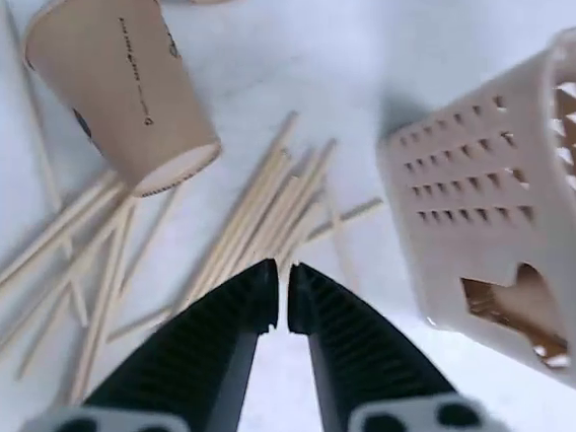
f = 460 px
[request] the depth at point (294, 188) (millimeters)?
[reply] about 293 mm
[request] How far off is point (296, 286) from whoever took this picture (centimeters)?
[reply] about 13 cm
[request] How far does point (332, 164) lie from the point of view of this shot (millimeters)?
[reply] about 298 mm
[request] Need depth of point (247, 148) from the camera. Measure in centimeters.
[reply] about 29 cm
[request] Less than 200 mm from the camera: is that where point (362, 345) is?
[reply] yep
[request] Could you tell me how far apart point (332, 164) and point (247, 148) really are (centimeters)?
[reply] about 6 cm
